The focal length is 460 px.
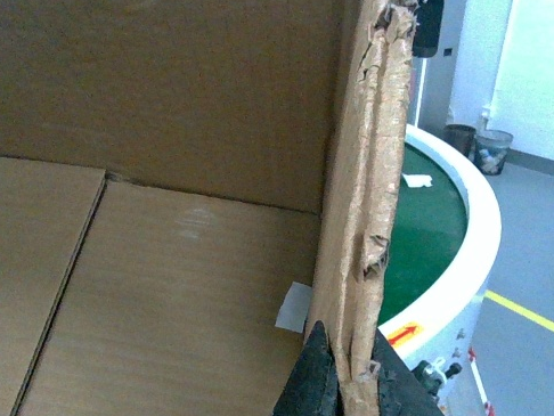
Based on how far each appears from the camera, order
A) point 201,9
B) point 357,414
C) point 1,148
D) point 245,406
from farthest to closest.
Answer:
point 1,148 > point 245,406 > point 201,9 > point 357,414

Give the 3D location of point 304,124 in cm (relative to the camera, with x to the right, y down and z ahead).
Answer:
(1.4, -4.2, 23.4)

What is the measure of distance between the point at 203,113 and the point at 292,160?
5.6cm

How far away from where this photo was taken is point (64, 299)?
28.9 cm

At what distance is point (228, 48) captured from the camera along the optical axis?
20.2 cm

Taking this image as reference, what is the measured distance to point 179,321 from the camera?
0.28 metres

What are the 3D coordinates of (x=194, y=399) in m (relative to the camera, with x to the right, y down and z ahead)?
(-0.047, 0.108, 0.254)

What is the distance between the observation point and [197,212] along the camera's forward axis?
31.6 centimetres

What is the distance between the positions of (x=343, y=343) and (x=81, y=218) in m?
0.27

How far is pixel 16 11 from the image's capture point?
8.27 inches

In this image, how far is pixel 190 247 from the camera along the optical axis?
304mm

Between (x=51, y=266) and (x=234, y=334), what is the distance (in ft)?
0.41

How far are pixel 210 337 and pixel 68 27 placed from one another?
0.578 feet

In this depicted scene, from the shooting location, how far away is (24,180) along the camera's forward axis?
12.90 inches

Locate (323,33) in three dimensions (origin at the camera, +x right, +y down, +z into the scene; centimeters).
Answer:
(1.8, -6.9, 18.4)

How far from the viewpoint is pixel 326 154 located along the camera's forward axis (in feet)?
0.82

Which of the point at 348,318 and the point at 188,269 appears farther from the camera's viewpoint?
the point at 188,269

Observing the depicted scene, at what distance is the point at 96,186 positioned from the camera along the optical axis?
12.68 inches

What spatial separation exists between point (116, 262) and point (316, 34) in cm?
19.6

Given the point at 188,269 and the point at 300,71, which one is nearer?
the point at 300,71

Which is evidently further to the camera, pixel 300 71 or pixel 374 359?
pixel 300 71

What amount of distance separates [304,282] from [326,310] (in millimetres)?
198

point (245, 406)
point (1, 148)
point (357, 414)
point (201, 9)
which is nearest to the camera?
point (357, 414)
